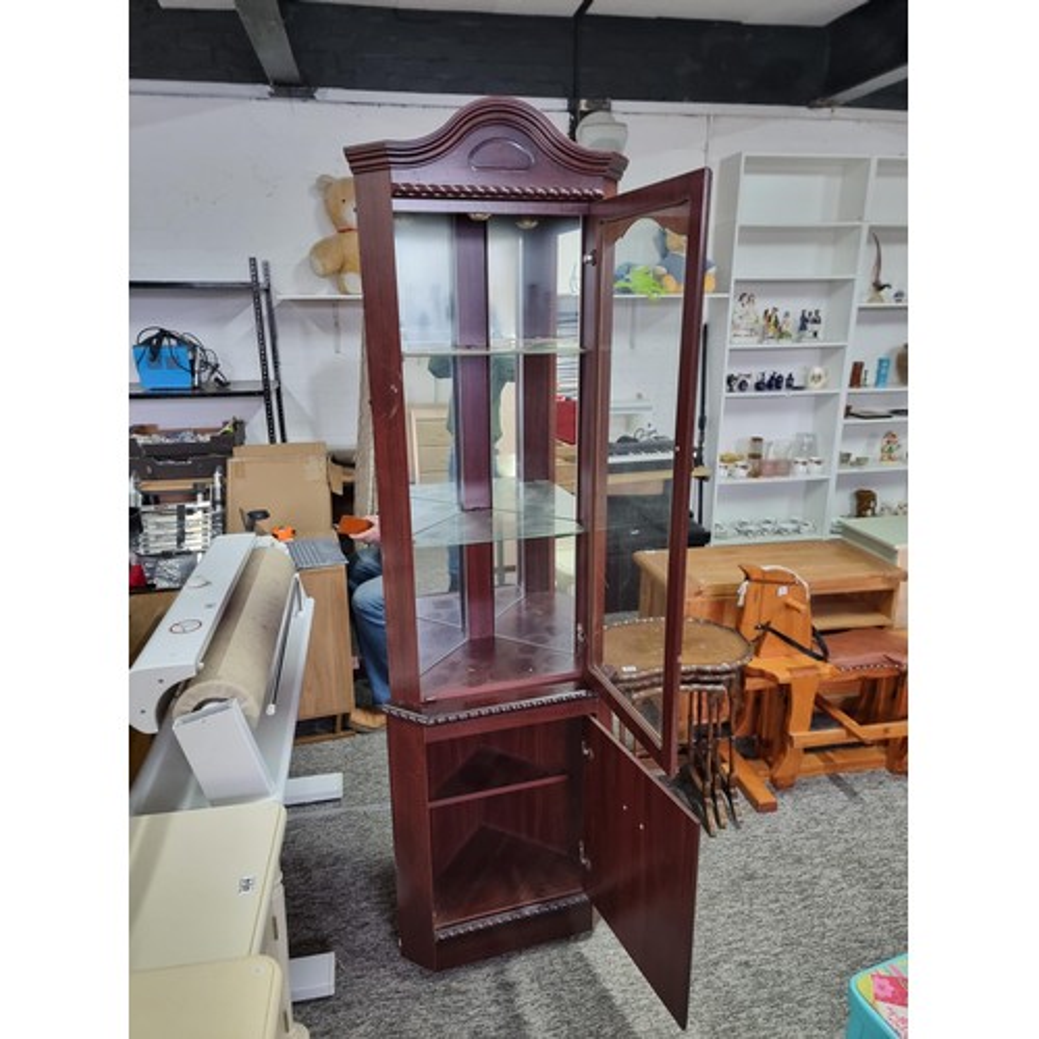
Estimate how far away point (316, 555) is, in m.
2.820
